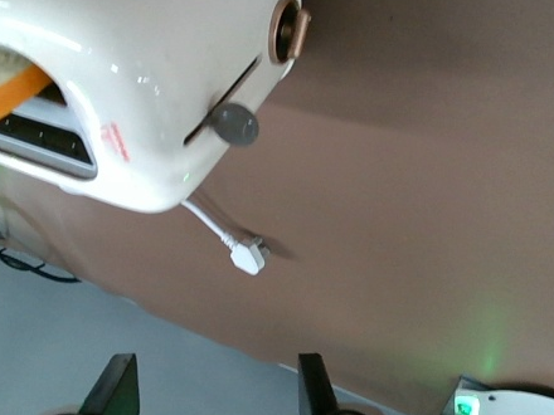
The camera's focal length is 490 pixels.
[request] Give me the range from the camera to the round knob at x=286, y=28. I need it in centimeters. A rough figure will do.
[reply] 29 centimeters, roughly.
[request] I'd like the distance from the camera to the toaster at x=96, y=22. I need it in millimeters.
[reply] I'd say 198 millimeters.
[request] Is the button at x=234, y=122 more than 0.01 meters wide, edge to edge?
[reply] yes
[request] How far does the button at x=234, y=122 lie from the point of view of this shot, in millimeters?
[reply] Depth: 231 millimeters.
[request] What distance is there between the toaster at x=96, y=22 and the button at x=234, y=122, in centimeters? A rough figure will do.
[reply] approx 7 centimeters
